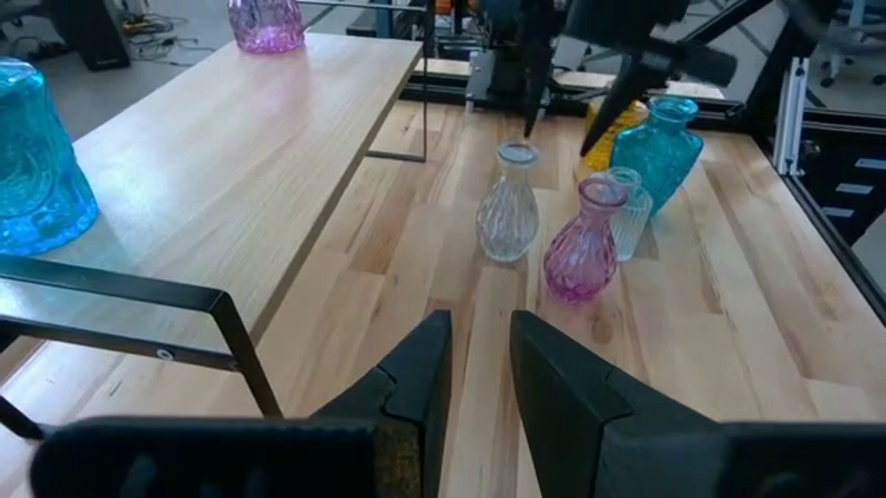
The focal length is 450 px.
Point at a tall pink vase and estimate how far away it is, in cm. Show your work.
Pixel: (274, 28)
Endpoints: (233, 26), (302, 26)
Size in pixels = 302 - 233 = 69 px
True size ≈ 6.5 cm
Distance = focal length * true size / size in pixels = 450 * 6.5 / 69 = 42.4 cm
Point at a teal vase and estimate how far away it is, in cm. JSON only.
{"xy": [47, 201], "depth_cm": 21.8}
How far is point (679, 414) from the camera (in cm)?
6.0
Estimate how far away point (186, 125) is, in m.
0.331
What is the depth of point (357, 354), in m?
0.360
